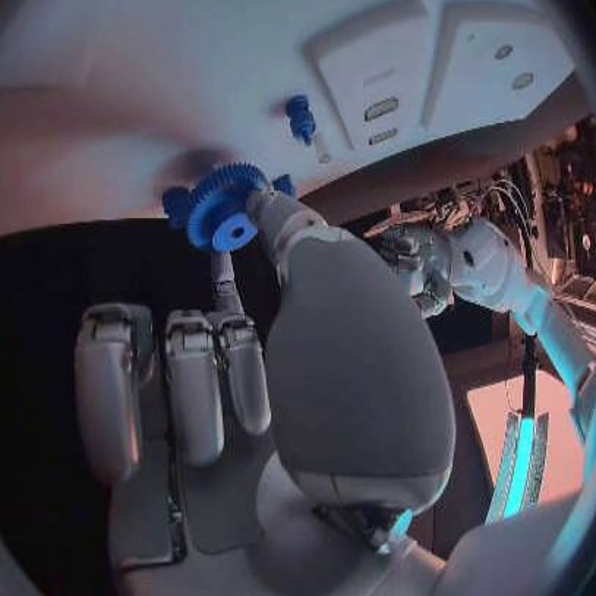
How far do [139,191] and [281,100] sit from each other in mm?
104

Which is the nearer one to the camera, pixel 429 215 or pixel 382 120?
pixel 382 120

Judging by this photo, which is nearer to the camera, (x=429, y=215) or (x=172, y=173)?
(x=172, y=173)

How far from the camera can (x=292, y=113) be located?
89mm

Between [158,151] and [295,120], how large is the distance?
7.6 cm

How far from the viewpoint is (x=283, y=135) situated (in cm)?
11.3

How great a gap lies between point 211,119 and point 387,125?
0.119 metres

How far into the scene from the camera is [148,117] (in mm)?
56

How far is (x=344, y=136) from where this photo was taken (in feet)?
0.437

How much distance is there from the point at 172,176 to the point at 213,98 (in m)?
0.061

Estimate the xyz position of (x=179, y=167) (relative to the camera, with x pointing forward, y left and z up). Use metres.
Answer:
(0.100, 0.074, 0.067)

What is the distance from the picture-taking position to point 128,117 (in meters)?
0.049

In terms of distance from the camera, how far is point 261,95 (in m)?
0.075

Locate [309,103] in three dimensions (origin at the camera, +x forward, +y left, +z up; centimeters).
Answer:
(9.1, -0.9, 8.8)

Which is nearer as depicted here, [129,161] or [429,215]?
[129,161]

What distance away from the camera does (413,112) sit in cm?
10.4

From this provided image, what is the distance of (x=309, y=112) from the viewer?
0.088 m

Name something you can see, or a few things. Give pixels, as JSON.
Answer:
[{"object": "board", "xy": [151, 59]}, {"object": "gear", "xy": [229, 207]}]
